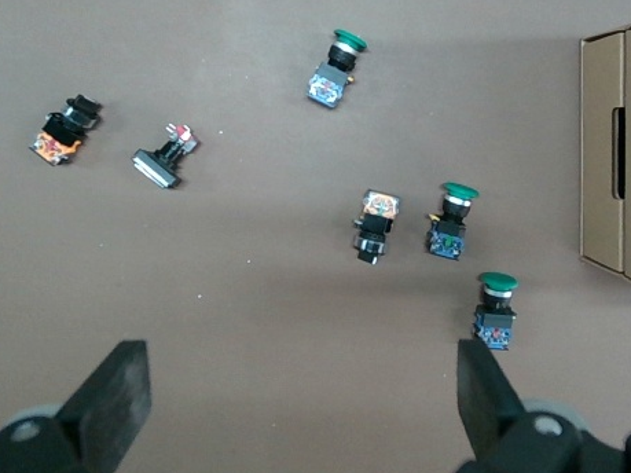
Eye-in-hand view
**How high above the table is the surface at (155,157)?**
23 mm

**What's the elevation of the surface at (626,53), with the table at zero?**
91 mm

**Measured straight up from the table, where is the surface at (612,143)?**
68 mm

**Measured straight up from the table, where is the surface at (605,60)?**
52 mm

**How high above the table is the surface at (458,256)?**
26 mm

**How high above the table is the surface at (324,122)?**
0 mm

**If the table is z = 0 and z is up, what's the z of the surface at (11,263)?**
0 mm

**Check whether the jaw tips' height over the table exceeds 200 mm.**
yes

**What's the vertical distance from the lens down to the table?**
582 mm

